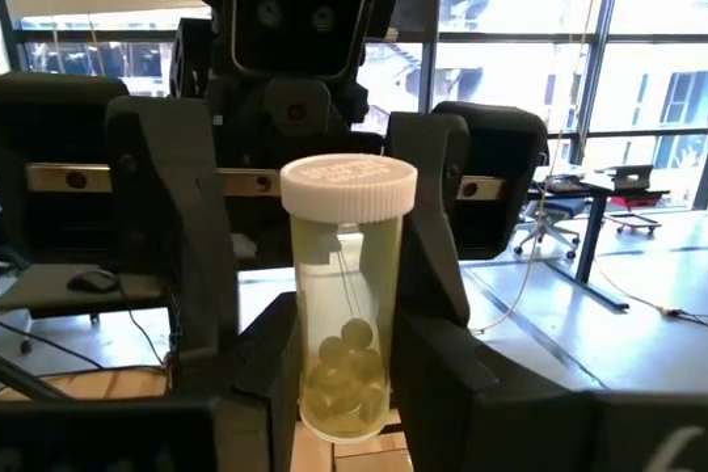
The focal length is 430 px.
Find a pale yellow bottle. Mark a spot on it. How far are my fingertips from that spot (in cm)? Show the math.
Where the fingertips would meet: pixel (346, 308), depth ≈ 10.9 cm
Pale yellow bottle: pixel (346, 190), depth ≈ 7.9 cm
Forward = object depth - fingertip depth = 7.9 - 10.9 = -3.0 cm
Right of the fingertips ≈ -0.3 cm
Down from the fingertips ≈ -2.7 cm
Distance = √(forward² + right² + down²) = √((-3.0)² + (-0.3)² + (-2.7)²) = 4.0 cm
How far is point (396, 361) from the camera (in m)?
0.090
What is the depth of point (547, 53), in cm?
349.6
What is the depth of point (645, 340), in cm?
233.4
